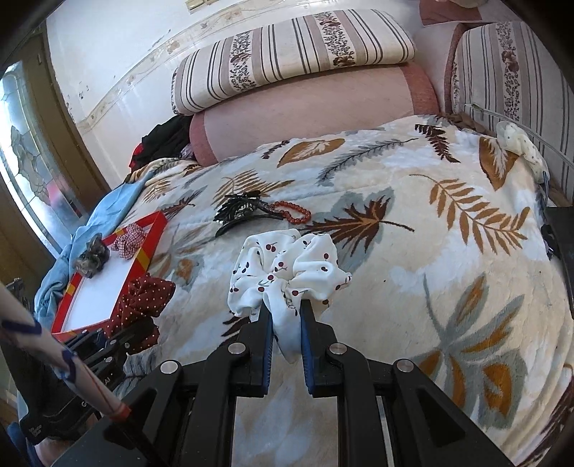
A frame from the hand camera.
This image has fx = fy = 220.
Measure how far the surface at column 185, row 148 and the surface at column 399, row 111 are from each other. Report lengths in inches. Leave out the unit.
28.3
How much distance separates the camera from the surface at column 399, row 111? Report lengths in inches. Leave out the unit.
17.8
how much farther is the surface at column 217, row 78 compared to the surface at column 395, row 341
Report lengths in inches. Leave out the unit.
12.8
Range to the surface at column 344, row 370? Report lengths in inches. Leave out the unit.
2.5
Report the depth value at the surface at column 347, row 270. Report lengths in inches. Leave out the unit.
7.9
Need depth of the surface at column 185, row 148 from the camera. Report lengths in inches. Leave out the unit.
27.5
What distance is the surface at column 426, row 169 from the camera at? Report lengths in inches. Leave out the unit.
10.5
